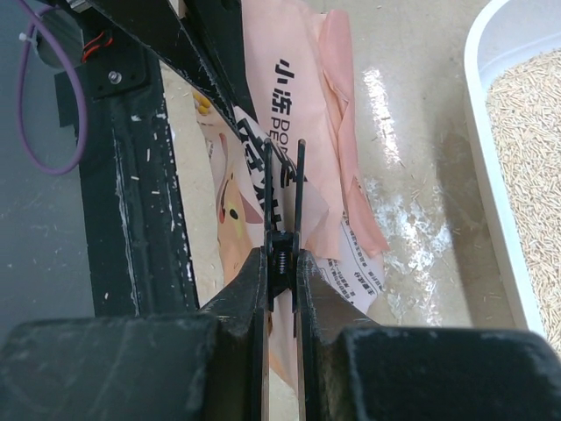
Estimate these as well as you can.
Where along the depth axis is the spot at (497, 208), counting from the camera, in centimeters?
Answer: The depth is 21.7 cm.
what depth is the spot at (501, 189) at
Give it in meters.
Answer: I'd estimate 0.217 m.
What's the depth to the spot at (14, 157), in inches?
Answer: 15.5 in or so.
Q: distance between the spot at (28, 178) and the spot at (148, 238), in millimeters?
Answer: Estimated: 169 mm.
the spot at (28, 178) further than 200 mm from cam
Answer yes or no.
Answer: Yes
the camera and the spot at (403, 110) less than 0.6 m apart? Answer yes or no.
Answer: Yes
